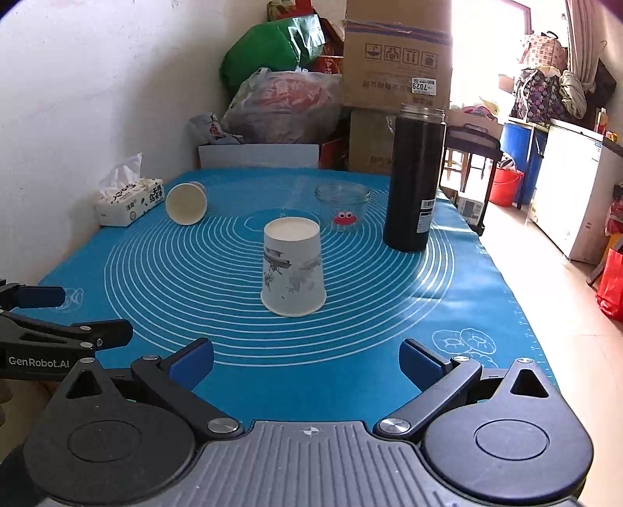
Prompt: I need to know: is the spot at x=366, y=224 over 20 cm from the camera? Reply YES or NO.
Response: YES

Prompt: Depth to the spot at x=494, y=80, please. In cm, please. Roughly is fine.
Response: 189

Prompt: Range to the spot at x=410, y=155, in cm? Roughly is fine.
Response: 32

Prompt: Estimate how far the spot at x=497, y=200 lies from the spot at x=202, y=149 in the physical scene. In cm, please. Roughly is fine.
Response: 217

